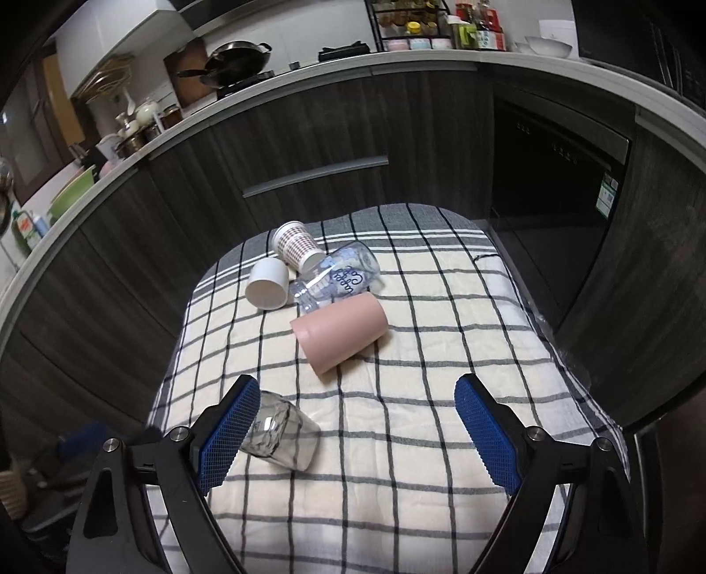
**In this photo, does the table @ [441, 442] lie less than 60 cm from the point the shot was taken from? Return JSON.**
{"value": true}

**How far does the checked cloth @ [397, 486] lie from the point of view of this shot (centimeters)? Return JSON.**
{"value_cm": 23.3}

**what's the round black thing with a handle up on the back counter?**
a wok or frying pan

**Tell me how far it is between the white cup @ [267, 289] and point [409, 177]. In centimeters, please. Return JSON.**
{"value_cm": 79.8}

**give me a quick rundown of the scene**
It's a kitchen seen from a gripper with two blue-padded fingers, looking over a surface covered in checked cloth. A handful of cups and clear containers are lying around on the cloth. Behind them are dark cabinets and a counter with a wok, bottles and jars.

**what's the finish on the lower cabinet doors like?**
They're dark with a streaky, wood-grain look.

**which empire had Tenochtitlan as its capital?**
the Aztec Empire

